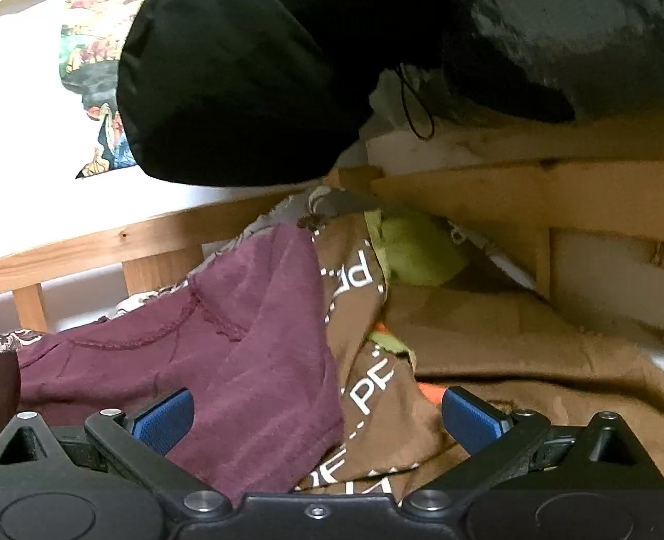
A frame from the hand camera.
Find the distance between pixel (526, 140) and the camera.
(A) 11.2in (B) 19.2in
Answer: (A)
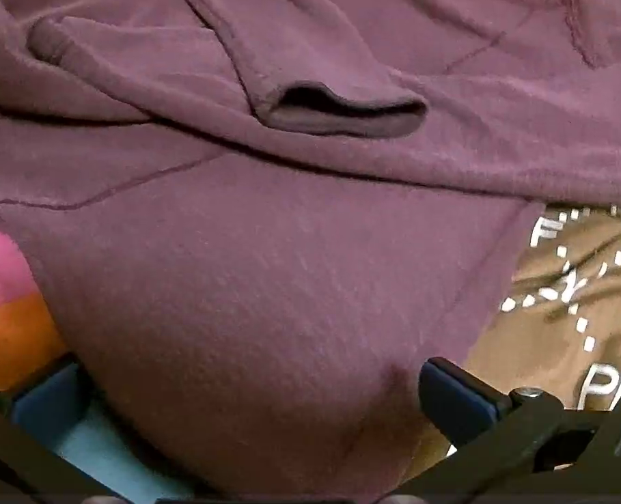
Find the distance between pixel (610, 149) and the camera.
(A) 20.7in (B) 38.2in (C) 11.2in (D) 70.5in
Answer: (C)
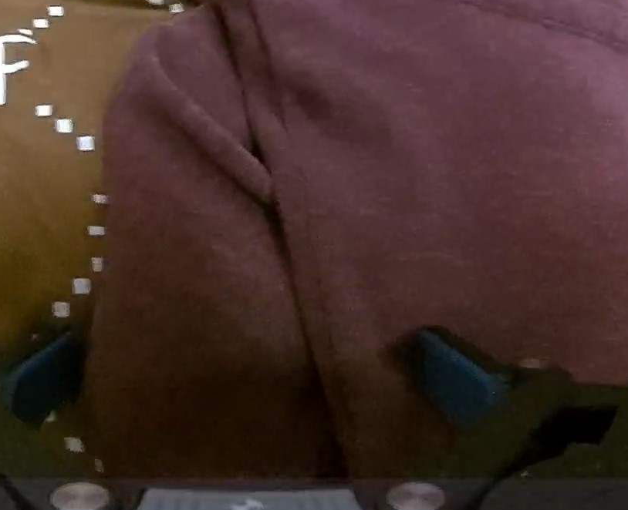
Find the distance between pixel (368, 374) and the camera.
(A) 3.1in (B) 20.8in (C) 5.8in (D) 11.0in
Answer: (C)
